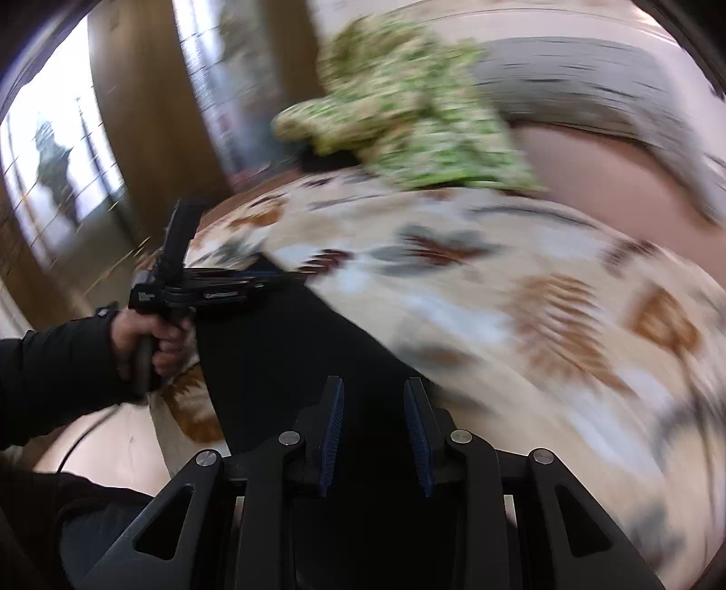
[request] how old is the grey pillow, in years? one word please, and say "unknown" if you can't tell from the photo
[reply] unknown
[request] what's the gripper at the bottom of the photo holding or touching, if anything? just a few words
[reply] a piece of black fabric
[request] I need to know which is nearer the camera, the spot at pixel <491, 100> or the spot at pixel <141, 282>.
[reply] spot at pixel <141, 282>
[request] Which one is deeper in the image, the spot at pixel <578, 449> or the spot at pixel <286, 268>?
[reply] spot at pixel <286, 268>
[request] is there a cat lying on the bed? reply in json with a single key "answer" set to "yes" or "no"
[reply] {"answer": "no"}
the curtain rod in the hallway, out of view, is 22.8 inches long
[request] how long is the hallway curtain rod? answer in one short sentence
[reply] the hallway curtain rod is 22.8 inches long.
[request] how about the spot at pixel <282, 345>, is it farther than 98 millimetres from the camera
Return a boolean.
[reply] true
